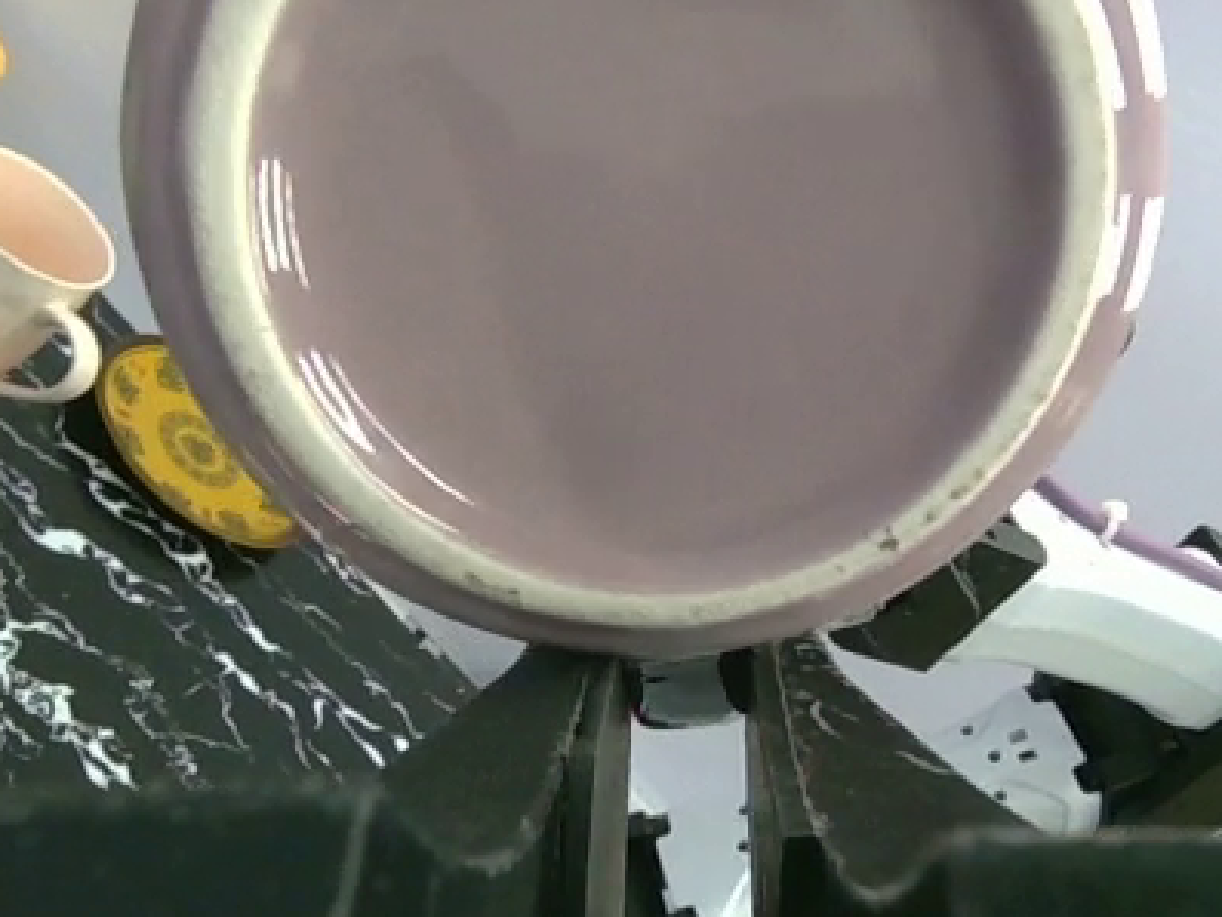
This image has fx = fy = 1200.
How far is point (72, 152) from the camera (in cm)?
76.8
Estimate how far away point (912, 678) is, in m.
0.844
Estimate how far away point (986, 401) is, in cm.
10.0
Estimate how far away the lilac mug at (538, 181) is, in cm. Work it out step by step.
True size ≈ 8.1 cm
Edges: (127, 181), (1161, 181)
Apparent size = 1161 − 127 = 1034 px
Distance = focal length × true size ÷ apparent size = 1200 × 8.1 ÷ 1034 = 9.4 cm
